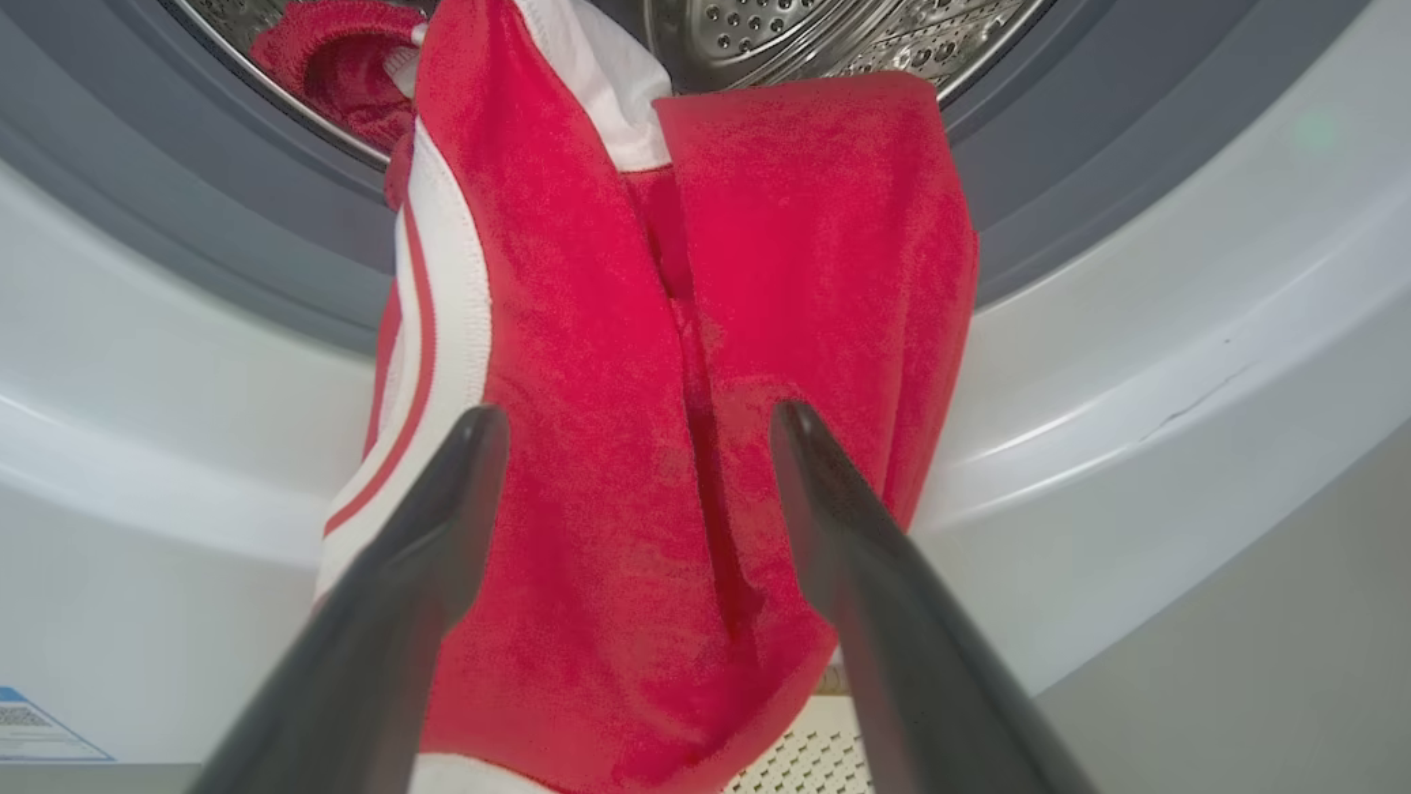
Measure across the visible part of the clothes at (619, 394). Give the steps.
True size ≈ 22.0 cm
Endpoints: (494, 764), (721, 94)
Size in the image = √((721 - 494)² + (764 - 94)²) = 707 px
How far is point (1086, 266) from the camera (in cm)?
18.3
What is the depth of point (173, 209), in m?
0.148
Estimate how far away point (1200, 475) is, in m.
0.229
